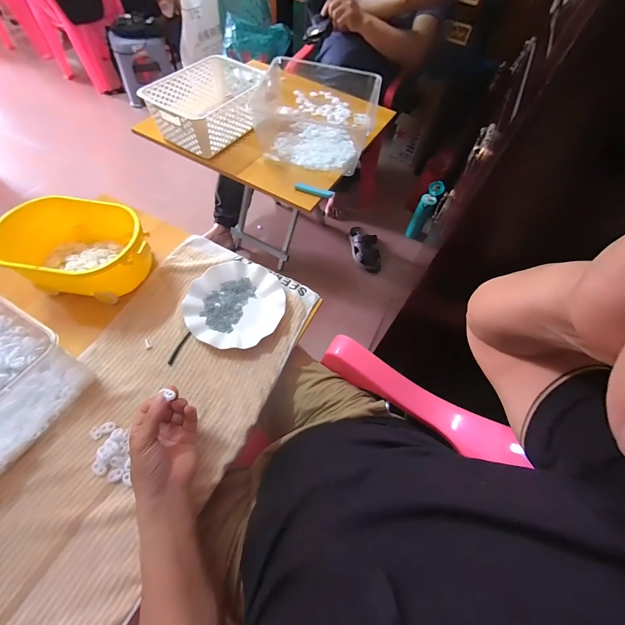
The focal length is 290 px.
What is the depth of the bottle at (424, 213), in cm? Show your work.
Edges: (440, 180), (409, 238)
Real size: about 30.1 cm
Size in pixels = sqrt((440 - 409)^2 + (238 - 180)^2) = 66 px
Depth = focal length * real size / size in pixels = 290 * 30.1 / 66 = 132.3 cm
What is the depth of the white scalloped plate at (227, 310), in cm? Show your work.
Edges: (181, 304), (285, 304)
Real size: about 19.9 cm
Size in pixels = 285 - 181 = 104 px
Depth = focal length * real size / size in pixels = 290 * 19.9 / 104 = 55.5 cm
